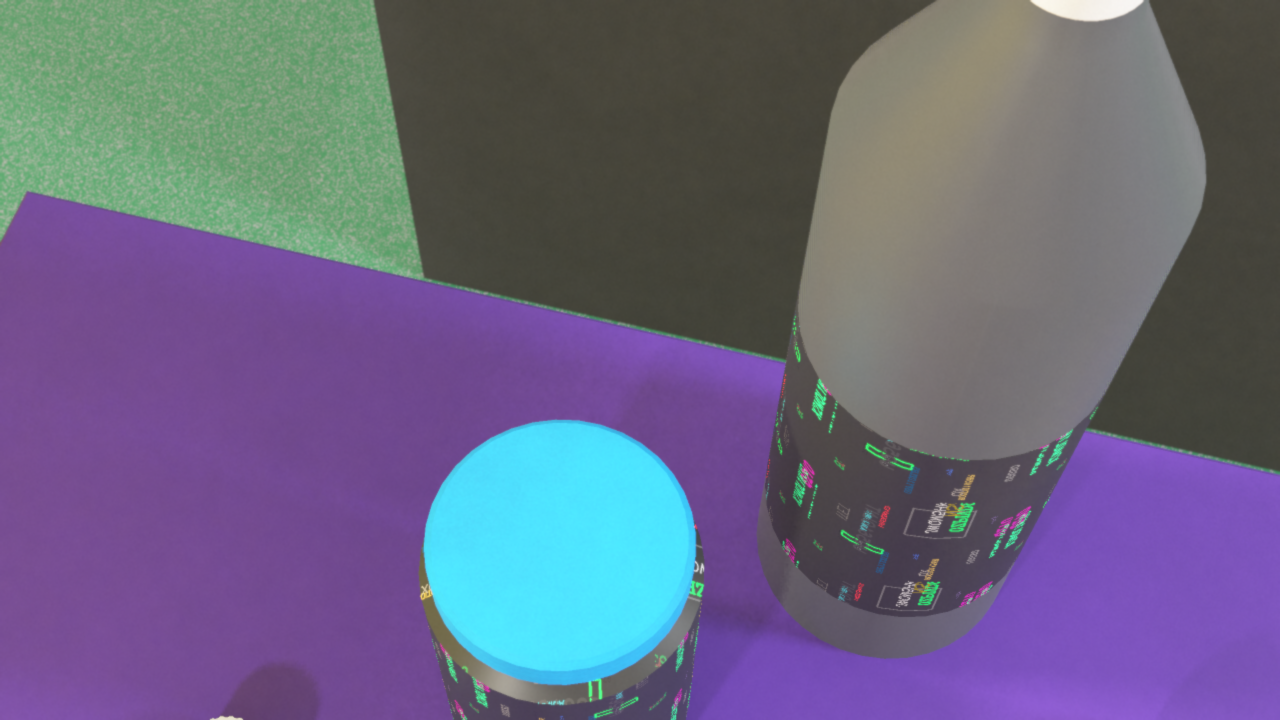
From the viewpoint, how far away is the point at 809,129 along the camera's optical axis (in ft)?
3.571

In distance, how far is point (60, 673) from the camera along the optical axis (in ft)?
1.897

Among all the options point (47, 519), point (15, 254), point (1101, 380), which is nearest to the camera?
point (1101, 380)

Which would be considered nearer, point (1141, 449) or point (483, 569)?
point (483, 569)

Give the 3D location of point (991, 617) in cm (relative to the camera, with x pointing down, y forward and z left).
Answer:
(8.9, 59.2, -12.1)

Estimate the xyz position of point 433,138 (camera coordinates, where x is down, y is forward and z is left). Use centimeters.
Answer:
(-15.5, 120.3, 14.4)

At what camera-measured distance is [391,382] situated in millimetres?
634

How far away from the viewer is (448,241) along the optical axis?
4.325 ft

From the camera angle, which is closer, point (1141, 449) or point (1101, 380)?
point (1101, 380)

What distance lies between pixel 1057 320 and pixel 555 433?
15.0 cm

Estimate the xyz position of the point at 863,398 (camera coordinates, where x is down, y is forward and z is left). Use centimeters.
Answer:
(1.0, 44.4, -5.8)

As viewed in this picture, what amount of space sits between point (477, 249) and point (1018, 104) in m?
0.982

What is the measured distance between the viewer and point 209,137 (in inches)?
56.74

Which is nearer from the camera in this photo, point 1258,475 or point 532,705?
point 532,705

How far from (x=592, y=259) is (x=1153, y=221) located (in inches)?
36.31

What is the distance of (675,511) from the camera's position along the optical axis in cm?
46.5

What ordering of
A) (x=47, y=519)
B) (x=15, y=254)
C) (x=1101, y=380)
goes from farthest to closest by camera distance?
(x=15, y=254) > (x=47, y=519) > (x=1101, y=380)

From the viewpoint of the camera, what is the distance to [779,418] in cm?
52.3

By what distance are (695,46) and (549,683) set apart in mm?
656

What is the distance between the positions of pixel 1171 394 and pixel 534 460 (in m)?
0.880

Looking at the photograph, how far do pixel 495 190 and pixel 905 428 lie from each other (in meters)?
0.828

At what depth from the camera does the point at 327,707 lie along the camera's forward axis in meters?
0.574

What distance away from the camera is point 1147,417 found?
128.4 centimetres
